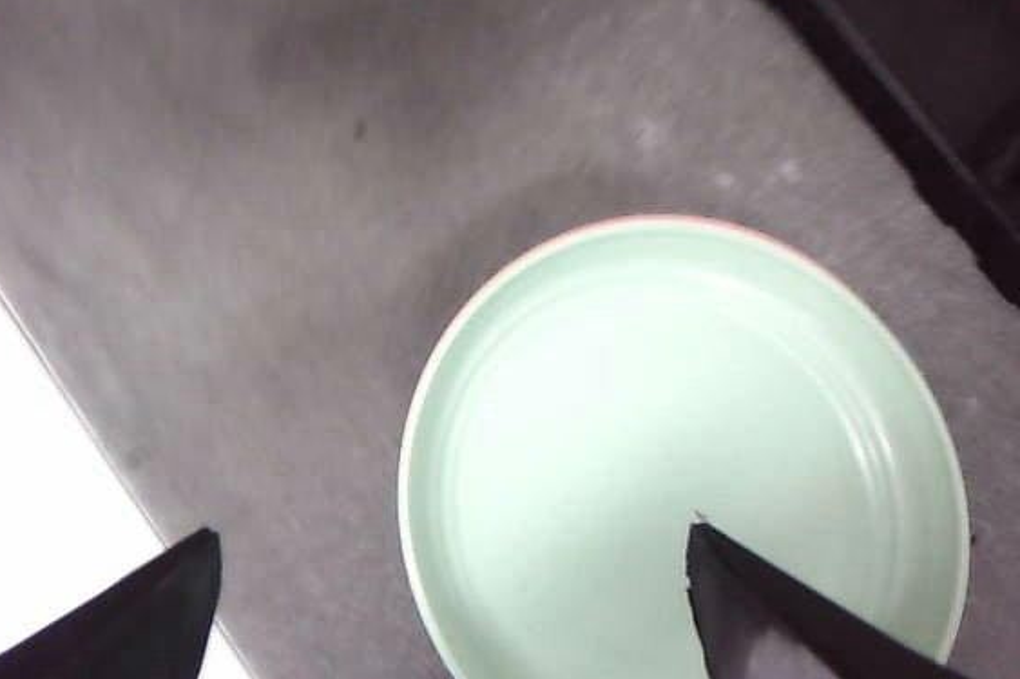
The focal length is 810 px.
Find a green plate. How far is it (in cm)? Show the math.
Position in the image: (678, 468)
Edge pixels: (442, 659), (898, 344)
Size in pixels = √((898 - 442)² + (659 - 344)²) = 554 px
Real size ≈ 20.2 cm
Depth = focal length · real size / size in pixels = 810 · 20.2 / 554 = 29.5 cm
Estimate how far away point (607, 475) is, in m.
0.31
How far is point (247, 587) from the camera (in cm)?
29.9
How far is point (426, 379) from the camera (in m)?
0.29
